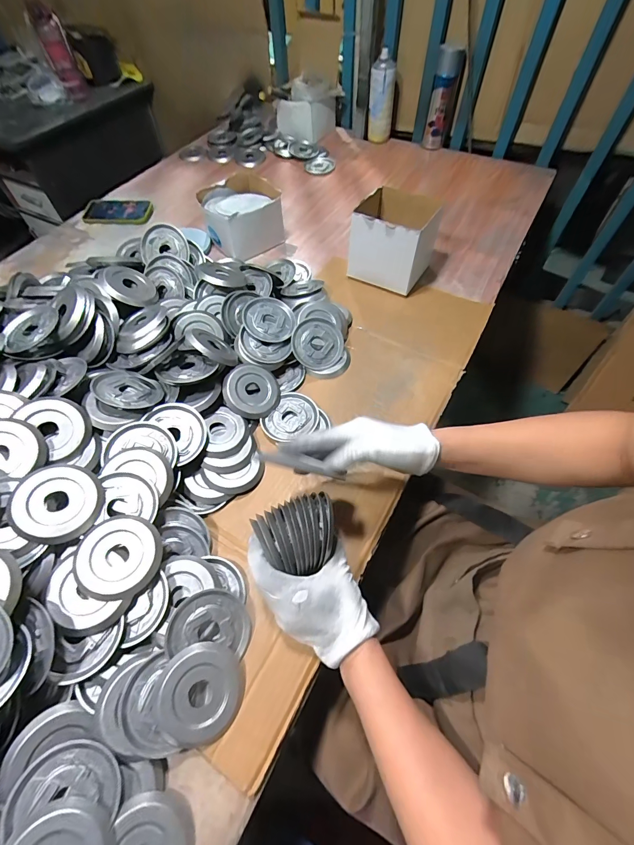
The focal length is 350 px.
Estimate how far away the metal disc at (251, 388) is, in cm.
52.9
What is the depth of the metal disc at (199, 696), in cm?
35.0
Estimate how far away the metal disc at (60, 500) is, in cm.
38.3
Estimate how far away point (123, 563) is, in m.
0.369
